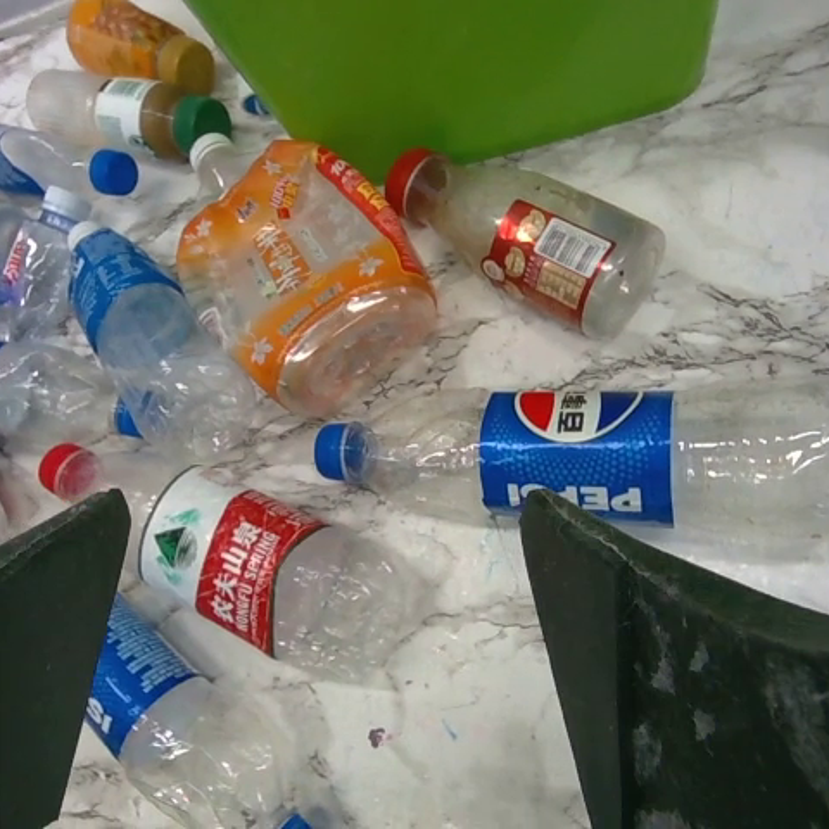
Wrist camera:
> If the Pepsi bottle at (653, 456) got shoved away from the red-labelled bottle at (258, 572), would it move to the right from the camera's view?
Yes
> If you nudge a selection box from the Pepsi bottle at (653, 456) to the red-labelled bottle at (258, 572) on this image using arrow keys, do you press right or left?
Left
